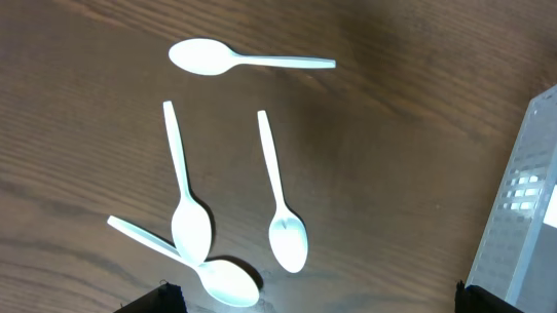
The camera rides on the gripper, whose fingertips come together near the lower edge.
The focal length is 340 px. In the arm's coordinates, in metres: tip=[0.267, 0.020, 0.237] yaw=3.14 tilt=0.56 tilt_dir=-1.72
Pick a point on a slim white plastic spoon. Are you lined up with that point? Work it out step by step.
Slim white plastic spoon: pixel (228, 283)
Spot straight below the gripper: (295, 240)
Error right in the picture ≈ -0.065 m
Error up in the picture ≈ -0.043 m
Picture right, in the arm's axes = (cos(yaw), sin(yaw)) = (cos(3.14), sin(3.14)) = (-1.000, 0.002)
Picture up, in the arm's axes = (-sin(yaw), cos(yaw)) = (-0.002, -1.000)
Move = error right × picture right + error up × picture up = -0.065 × (-1.000, 0.002) + (-0.043) × (-0.002, -1.000) = (0.065, 0.043) m
New position = tip + move = (0.267, 0.020) + (0.065, 0.043) = (0.332, 0.063) m
Distance to move = √(0.065² + 0.043²) = 0.078 m
Lined up (within 0.02 m)? 0.078 ≥ 0.02, so no
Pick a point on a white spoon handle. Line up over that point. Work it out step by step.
White spoon handle: pixel (169, 113)
Spot straight below the gripper: (295, 240)
Error right in the picture ≈ -0.131 m
Error up in the picture ≈ 0.128 m
Picture right, in the arm's axes = (cos(yaw), sin(yaw)) = (cos(3.14), sin(3.14)) = (-1.000, 0.002)
Picture up, in the arm's axes = (-sin(yaw), cos(yaw)) = (-0.002, -1.000)
Move = error right × picture right + error up × picture up = -0.131 × (-1.000, 0.002) + 0.128 × (-0.002, -1.000) = (0.131, -0.128) m
New position = tip + move = (0.267, 0.020) + (0.131, -0.128) = (0.398, -0.108) m
Distance to move = √(0.131² + (-0.128)²) = 0.183 m
Lined up already (within 0.02 m)? 0.183 ≥ 0.02, so no
